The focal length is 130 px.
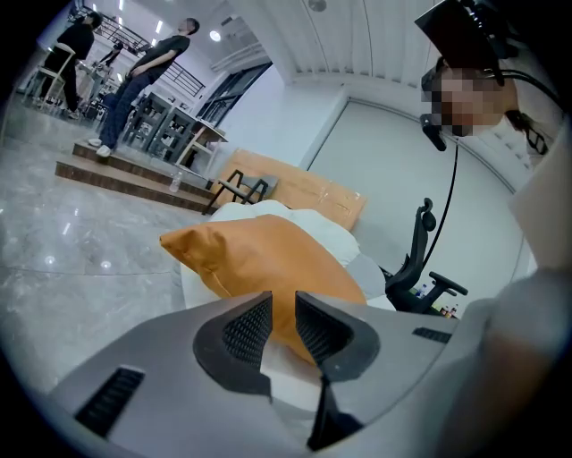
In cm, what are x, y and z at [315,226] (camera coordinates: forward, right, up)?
(72.1, 16.5, 0.2)

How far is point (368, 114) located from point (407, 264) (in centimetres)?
203.6

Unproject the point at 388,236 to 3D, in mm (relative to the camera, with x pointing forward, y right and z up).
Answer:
(1215, 1091, -100)

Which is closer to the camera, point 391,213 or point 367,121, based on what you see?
point 391,213

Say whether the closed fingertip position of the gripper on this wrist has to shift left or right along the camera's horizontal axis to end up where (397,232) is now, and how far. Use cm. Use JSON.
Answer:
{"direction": "right", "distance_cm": 117.9}

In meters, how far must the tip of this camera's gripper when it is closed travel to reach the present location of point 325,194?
1.332

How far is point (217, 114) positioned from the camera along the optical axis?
334.6cm

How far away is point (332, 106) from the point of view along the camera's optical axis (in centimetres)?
144.6

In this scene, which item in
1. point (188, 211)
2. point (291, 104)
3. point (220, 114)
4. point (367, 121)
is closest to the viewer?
point (188, 211)

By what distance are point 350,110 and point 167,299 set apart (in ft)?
8.859

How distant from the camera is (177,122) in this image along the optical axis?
1465 millimetres

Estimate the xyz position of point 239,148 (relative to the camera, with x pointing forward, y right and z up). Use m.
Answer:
(1.914, -0.727, 1.248)

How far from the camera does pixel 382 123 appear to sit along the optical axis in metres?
1.330

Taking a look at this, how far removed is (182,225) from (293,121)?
77.09 inches

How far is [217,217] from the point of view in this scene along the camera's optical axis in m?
0.454

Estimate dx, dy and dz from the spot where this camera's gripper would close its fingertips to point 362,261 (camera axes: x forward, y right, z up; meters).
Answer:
(0.536, 0.404, -0.130)

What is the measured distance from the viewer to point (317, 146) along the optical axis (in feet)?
5.302

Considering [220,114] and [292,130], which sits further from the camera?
[220,114]

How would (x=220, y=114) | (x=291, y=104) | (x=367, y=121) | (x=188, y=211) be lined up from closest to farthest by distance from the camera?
(x=188, y=211) → (x=367, y=121) → (x=291, y=104) → (x=220, y=114)

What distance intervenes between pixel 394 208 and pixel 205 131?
2798mm

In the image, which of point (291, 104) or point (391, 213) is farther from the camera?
point (291, 104)

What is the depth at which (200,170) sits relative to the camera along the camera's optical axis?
2.155 metres

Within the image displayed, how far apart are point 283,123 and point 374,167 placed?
1426 mm

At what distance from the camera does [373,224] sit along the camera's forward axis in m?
1.299

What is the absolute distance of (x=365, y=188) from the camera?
137.6 centimetres

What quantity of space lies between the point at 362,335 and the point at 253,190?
1.198 meters

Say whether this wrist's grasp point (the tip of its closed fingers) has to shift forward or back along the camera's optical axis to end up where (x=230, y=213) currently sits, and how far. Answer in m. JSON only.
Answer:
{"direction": "forward", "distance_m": 0.368}
